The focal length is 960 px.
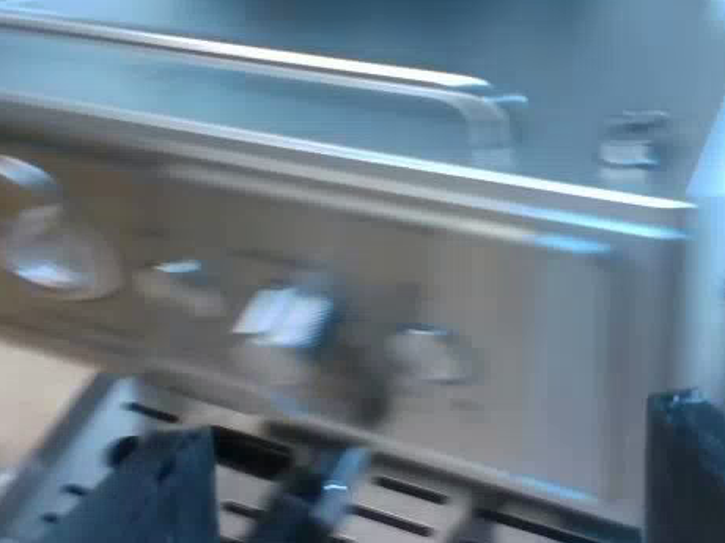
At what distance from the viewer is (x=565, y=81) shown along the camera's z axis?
6.89 inches

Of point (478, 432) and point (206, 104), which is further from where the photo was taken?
point (478, 432)

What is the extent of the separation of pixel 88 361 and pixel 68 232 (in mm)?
60

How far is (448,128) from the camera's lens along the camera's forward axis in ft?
0.549

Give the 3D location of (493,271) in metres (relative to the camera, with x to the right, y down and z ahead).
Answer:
(0.024, 0.000, 0.172)

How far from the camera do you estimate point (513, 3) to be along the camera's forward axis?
195 mm

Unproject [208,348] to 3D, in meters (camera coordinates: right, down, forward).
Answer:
(-0.037, 0.019, 0.234)

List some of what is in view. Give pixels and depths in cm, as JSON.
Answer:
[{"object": "slotted drip tray", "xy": [412, 499], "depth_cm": 41.9}]

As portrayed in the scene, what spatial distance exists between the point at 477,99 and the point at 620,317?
0.150 feet

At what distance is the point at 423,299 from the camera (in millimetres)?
186

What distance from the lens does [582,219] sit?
6.15 inches

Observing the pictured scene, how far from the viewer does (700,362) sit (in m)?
0.189

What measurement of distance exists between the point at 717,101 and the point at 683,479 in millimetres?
85

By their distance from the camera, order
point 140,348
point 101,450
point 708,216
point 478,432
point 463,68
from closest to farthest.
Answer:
point 708,216
point 463,68
point 478,432
point 140,348
point 101,450

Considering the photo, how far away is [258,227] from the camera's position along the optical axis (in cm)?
19.1

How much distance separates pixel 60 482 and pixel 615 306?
363mm

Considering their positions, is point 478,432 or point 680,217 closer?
point 680,217

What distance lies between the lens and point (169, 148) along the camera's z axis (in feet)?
0.613
